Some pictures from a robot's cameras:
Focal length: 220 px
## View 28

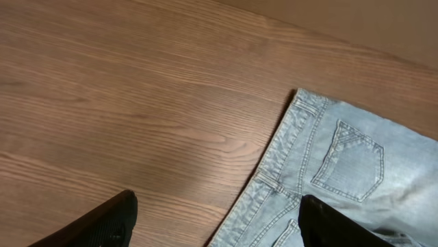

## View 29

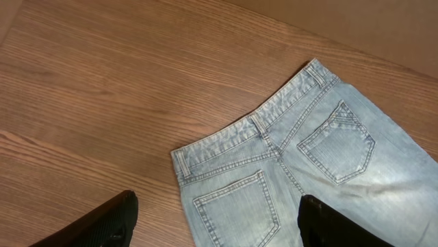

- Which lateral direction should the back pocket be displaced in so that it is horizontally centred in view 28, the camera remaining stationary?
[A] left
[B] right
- [A] left
